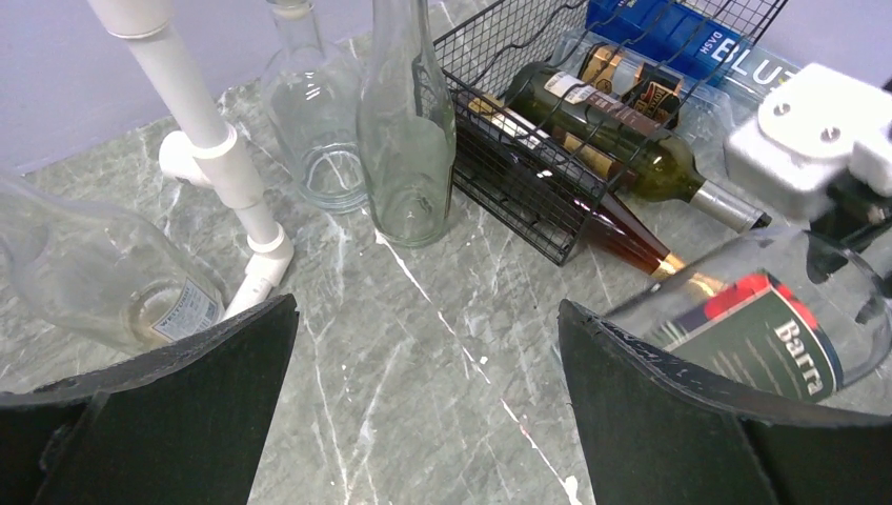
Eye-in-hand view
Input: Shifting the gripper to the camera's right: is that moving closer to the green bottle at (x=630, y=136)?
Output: yes
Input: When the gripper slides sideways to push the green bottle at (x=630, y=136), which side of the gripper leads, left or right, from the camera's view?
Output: right
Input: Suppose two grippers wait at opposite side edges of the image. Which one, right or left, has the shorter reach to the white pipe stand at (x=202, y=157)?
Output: left
